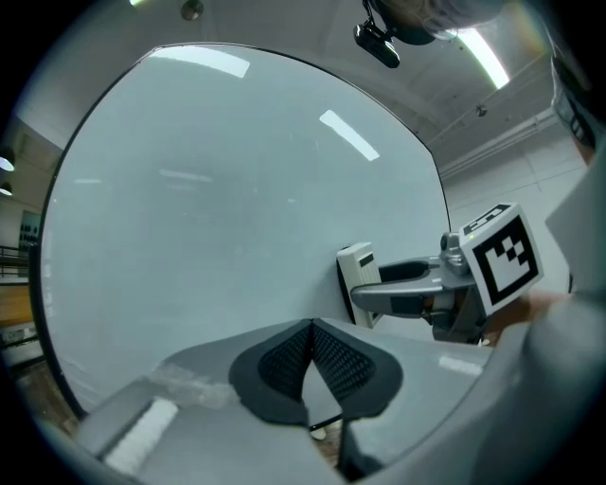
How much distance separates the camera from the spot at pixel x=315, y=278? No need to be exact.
The spot at pixel x=315, y=278 sits about 0.18 m away.
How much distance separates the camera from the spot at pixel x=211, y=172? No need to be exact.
The spot at pixel x=211, y=172 sits about 0.15 m away.
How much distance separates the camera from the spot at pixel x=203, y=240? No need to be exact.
The spot at pixel x=203, y=240 sits about 0.13 m away.
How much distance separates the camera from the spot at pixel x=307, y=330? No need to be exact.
The spot at pixel x=307, y=330 sits about 0.09 m away.
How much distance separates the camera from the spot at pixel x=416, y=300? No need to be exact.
The spot at pixel x=416, y=300 sits about 0.12 m away.
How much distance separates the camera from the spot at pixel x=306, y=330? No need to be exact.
The spot at pixel x=306, y=330 sits about 0.09 m away.
